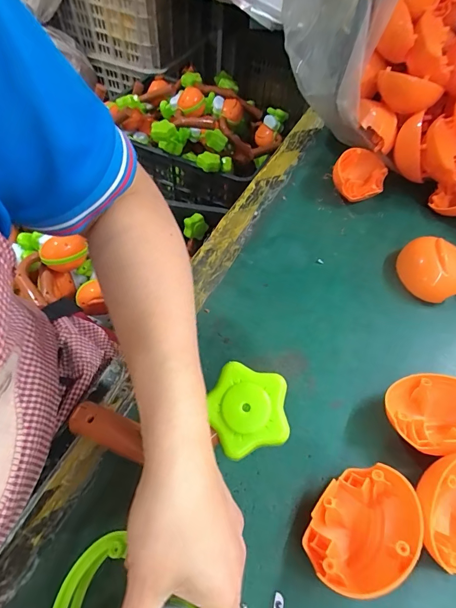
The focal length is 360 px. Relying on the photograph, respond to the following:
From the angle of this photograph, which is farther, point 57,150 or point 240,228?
point 240,228

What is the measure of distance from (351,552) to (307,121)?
0.658m

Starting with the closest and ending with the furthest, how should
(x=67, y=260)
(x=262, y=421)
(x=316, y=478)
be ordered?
(x=262, y=421) < (x=316, y=478) < (x=67, y=260)

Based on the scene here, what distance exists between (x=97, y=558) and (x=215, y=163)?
3.349 feet

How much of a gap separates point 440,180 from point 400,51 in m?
0.190

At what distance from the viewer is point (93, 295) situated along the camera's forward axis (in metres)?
0.756

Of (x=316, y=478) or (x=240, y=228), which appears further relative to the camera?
(x=240, y=228)

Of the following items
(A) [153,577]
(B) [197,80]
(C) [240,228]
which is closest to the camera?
(A) [153,577]

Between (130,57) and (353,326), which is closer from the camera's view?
(353,326)

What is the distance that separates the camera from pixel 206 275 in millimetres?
432

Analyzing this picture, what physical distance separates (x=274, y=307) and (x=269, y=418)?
0.558 ft

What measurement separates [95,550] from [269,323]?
25.1cm

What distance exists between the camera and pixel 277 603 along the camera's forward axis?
0.853 feet

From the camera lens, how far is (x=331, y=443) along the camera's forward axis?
0.329 m

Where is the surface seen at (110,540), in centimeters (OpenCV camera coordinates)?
(-7.8, 15.8, 24.2)

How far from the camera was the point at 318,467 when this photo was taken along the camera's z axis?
31.6cm

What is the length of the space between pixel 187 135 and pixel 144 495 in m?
1.125

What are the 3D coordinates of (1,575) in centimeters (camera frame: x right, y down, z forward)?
(-16.3, 19.6, 26.2)

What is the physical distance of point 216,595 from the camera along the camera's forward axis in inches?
7.58

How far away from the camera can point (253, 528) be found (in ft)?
0.948

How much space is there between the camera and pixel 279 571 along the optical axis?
0.895ft

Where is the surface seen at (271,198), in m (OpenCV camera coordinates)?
(0.064, -0.154, 0.527)

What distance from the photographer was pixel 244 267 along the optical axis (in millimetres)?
449
